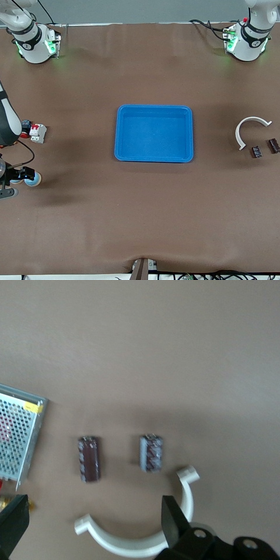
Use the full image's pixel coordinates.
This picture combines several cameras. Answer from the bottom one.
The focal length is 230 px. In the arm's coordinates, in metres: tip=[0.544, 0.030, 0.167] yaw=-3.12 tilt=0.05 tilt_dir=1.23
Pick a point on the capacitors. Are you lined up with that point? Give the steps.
Capacitors: pixel (90, 458)
Where the gripper would land: (104, 448)
Offset right in the picture: about -0.020 m
Offset up in the picture: about -0.009 m
Picture right, in the arm's axes = (cos(yaw), sin(yaw)) = (cos(-3.12), sin(-3.12)) = (-1.000, -0.022)
Picture up, in the arm's axes = (-sin(yaw), cos(yaw)) = (0.022, -1.000)
Move = offset right * picture right + offset up * picture up = -0.020 * (-1.000, -0.022) + (-0.009) * (0.022, -1.000) = (0.020, 0.009) m
Target = tip + move = (0.544, 0.030) + (0.020, 0.009) = (0.564, 0.039) m
Distance to move = sqrt(0.020^2 + 0.009^2) = 0.022 m
Lined up (within 0.02 m)? 0.022 >= 0.02, so no
